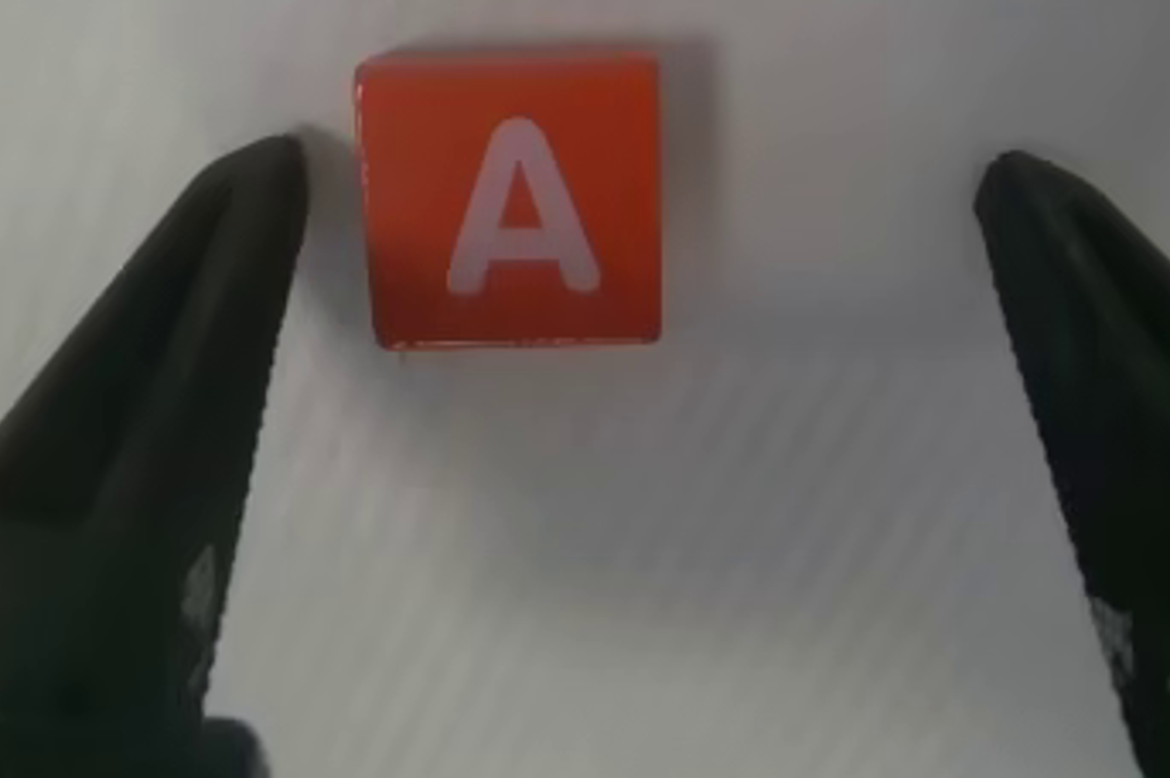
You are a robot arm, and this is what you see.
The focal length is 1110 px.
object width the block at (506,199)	2.9 cm.
